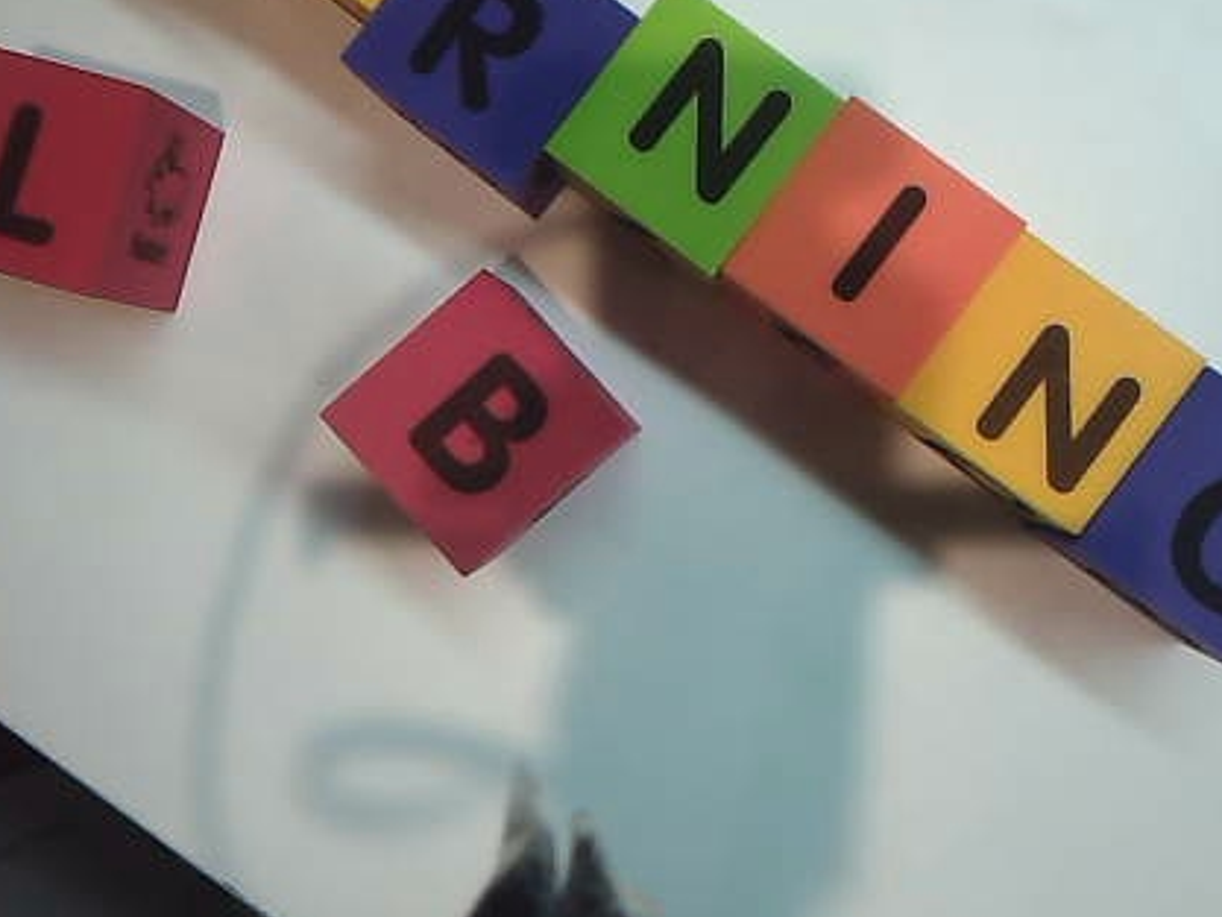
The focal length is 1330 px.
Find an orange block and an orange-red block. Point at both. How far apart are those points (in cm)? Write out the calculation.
Orange block: at (877, 244), depth ≈ 30.3 cm
Orange-red block: at (51, 171), depth ≈ 30.7 cm
Offset across the image ≈ 19.0 cm
Depth offset = 30.7 − 30.3 = 0.4 cm
Total distance = √(offset across the image² + depth offset²) = √(19.0² + 0.4²) = 19.0 cm
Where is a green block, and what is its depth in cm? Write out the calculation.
Location: (695, 165)
Opposite edges: (627, 216), (758, 39)
Apparent span = √((758 − 627)² + (216 − 39)²) = 220 px
True span ≈ 5.0 cm
Depth = focal length × true span ÷ apparent span = 1330 × 5.0 ÷ 220 = 30.2 cm
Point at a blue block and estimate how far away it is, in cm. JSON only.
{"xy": [493, 33], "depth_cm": 30.7}
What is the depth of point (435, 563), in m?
0.352
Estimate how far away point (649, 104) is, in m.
0.305
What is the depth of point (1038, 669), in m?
0.348
